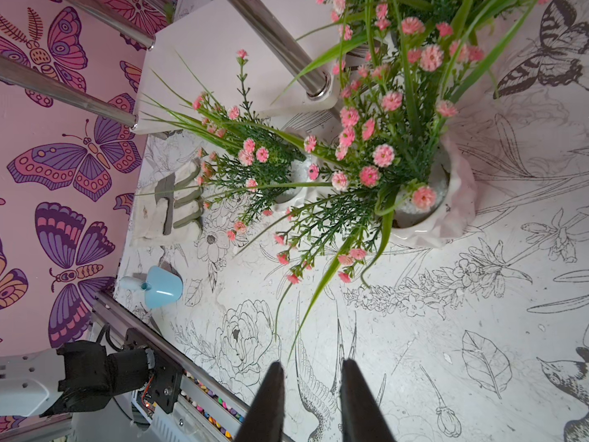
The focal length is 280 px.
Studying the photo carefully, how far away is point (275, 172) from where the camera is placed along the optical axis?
0.806 ft

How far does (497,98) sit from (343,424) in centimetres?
28.9

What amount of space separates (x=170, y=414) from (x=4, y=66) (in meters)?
0.568

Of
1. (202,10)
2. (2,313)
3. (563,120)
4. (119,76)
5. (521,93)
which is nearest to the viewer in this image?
(563,120)

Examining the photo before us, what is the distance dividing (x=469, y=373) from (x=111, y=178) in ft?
2.715

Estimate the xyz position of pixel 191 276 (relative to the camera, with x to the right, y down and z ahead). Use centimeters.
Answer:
(-17.9, 9.1, 50.6)

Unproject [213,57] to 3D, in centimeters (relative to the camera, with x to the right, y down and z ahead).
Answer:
(-12.7, -24.2, 45.2)

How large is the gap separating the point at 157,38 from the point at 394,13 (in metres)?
0.588

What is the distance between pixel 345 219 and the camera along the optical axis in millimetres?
187

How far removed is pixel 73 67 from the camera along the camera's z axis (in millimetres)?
659

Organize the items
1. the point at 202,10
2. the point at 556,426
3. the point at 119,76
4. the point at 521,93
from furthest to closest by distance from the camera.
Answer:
the point at 119,76
the point at 202,10
the point at 521,93
the point at 556,426

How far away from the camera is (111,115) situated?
0.561m

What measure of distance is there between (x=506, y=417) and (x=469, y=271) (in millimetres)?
108

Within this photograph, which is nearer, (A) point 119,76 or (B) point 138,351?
(B) point 138,351

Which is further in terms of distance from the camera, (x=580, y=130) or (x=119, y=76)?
(x=119, y=76)

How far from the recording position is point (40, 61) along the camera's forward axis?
24.29 inches

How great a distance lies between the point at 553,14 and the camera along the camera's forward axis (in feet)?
0.752

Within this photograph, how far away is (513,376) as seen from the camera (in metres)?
0.214

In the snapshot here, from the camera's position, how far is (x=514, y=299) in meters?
0.220

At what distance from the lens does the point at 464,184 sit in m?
0.193

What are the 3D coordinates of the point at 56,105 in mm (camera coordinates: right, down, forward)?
(-521, -236, 645)

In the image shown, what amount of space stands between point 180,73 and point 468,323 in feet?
1.830

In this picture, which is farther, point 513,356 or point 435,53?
point 513,356
